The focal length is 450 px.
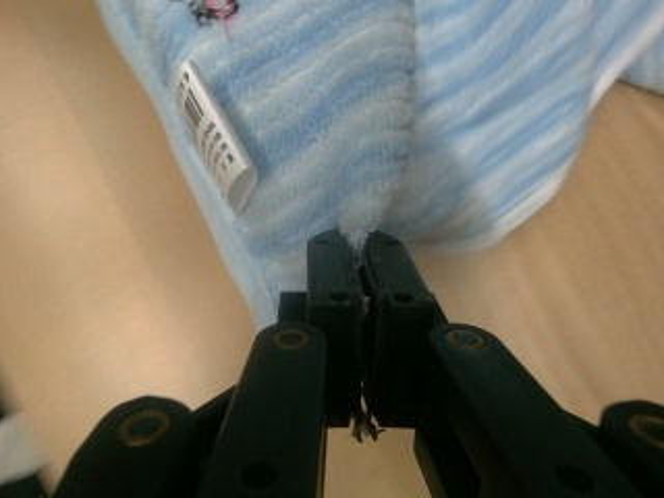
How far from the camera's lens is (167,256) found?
0.201 metres

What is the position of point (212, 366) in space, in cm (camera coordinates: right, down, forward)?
(-5.4, 5.3, 20.2)

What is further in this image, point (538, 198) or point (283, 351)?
point (538, 198)

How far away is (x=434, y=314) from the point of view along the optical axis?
81mm

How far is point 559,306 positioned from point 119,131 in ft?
0.743

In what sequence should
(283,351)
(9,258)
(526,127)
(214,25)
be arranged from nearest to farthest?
1. (283,351)
2. (214,25)
3. (9,258)
4. (526,127)

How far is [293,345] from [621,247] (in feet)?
0.737

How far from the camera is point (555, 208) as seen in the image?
0.758 ft

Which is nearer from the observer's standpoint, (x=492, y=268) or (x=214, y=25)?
(x=214, y=25)

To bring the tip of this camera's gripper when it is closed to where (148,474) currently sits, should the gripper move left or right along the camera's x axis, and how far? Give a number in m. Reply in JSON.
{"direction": "left", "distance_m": 0.023}

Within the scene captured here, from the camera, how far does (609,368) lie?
0.232 m

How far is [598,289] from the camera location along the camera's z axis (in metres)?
0.233

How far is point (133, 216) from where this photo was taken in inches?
7.84

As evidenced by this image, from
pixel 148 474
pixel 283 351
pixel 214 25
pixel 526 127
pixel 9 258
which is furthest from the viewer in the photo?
pixel 526 127

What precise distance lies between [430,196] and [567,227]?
80mm

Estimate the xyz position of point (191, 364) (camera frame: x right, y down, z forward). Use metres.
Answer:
(-0.064, 0.052, 0.201)

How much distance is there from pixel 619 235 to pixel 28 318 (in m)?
0.286

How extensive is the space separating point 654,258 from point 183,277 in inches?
9.25

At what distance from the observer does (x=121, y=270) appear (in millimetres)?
198

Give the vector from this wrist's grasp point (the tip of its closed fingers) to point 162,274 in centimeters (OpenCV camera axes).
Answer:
(-7.9, 0.5, 8.8)

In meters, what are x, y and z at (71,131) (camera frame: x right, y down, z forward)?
(-0.118, -0.053, 0.197)

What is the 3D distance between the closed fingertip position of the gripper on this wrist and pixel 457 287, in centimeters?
12.4

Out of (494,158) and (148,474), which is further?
(494,158)

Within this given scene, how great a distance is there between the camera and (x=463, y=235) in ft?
0.710

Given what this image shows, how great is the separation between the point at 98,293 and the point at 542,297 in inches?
8.29

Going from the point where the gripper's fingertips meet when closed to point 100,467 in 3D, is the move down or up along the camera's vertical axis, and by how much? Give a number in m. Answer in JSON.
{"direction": "down", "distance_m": 0.018}

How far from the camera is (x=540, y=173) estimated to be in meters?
0.219
